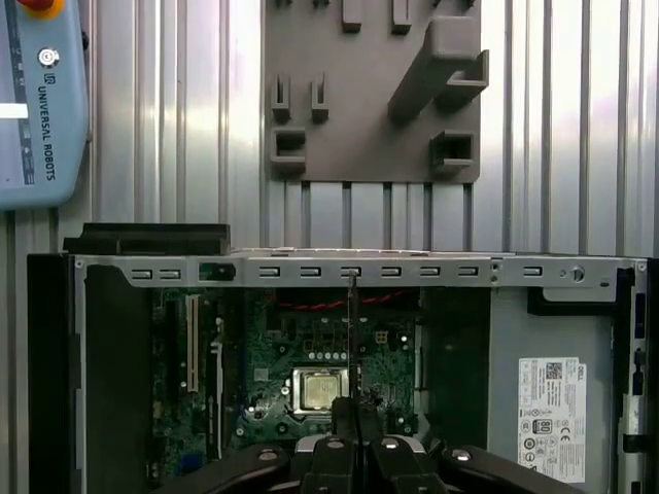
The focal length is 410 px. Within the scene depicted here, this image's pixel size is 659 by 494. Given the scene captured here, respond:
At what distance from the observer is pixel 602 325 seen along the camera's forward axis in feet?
0.808

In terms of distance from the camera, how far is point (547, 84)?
15.81 inches

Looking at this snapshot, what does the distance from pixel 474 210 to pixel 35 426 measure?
37.7 centimetres

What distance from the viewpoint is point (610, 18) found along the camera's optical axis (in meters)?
0.403

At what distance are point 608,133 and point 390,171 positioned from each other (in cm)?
22.5

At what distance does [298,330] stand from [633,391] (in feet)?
0.827

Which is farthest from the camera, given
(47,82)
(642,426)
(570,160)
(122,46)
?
(570,160)

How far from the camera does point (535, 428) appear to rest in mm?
246

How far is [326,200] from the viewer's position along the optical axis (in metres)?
0.393

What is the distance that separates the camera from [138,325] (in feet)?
1.140

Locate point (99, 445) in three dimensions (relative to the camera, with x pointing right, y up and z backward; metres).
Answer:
(-0.142, -0.119, -0.250)

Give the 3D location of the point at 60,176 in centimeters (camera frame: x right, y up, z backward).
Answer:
(-22.7, 6.5, -34.3)

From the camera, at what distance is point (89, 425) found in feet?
0.757

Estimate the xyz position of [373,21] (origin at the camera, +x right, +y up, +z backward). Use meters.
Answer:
(0.043, 0.220, -0.384)

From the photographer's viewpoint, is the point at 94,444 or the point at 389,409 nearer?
the point at 94,444

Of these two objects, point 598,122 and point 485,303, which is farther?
point 598,122

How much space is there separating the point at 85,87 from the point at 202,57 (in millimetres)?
106

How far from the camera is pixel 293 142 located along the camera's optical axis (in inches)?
14.45

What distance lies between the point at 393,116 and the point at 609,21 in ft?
0.789

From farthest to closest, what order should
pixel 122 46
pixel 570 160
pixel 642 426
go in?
pixel 570 160, pixel 122 46, pixel 642 426

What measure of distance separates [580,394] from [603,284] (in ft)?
0.230

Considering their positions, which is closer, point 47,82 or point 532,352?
point 532,352

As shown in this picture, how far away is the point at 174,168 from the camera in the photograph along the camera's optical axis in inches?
15.11
